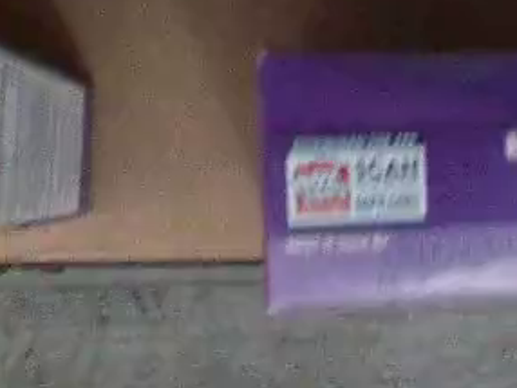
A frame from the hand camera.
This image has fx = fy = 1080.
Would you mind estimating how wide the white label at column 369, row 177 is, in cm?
roughly 1.5 cm
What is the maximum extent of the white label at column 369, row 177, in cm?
roughly 2.5 cm
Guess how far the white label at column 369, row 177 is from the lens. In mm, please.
roughly 193 mm
